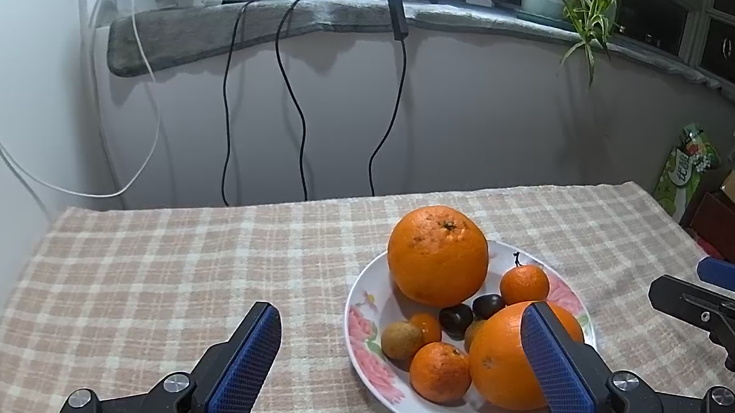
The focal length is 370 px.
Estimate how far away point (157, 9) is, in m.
0.380
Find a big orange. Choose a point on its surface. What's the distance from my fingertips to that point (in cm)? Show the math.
Where the fingertips would meet: at (400, 304), depth ≈ 13.1 cm
Big orange: at (436, 249), depth ≈ 23.8 cm
Ahead = object depth − fingertip depth = 23.8 − 13.1 = 10.7 cm
Right of the fingertips ≈ 2.3 cm
Down from the fingertips ≈ -0.8 cm
Distance = √(ahead² + right² + down²) = √(10.7² + 2.3² + (-0.8)²) = 11.0 cm
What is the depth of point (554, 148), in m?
0.664
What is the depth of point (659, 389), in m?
0.219
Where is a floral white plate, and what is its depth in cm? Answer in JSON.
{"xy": [376, 303], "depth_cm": 25.6}
